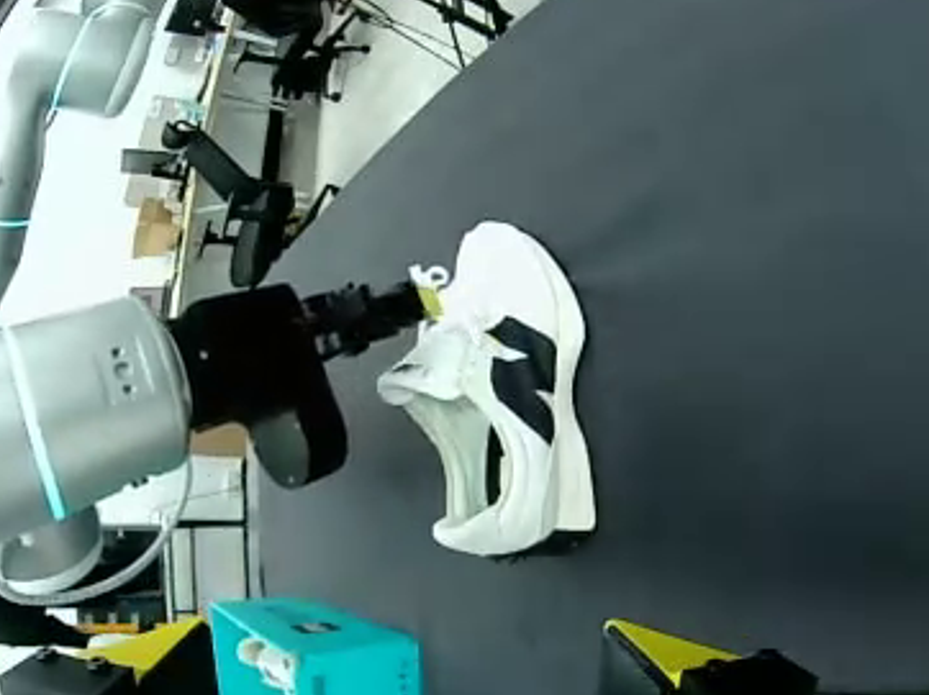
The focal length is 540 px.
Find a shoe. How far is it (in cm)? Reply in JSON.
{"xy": [483, 380], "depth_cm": 39.3}
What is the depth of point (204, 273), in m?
3.343
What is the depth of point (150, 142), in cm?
325.1
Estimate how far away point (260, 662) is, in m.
0.716
